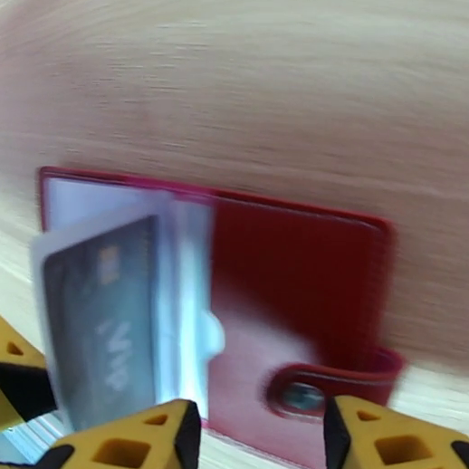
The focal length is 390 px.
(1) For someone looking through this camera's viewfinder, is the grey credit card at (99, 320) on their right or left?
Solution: left
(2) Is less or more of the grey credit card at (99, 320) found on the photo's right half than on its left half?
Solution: less
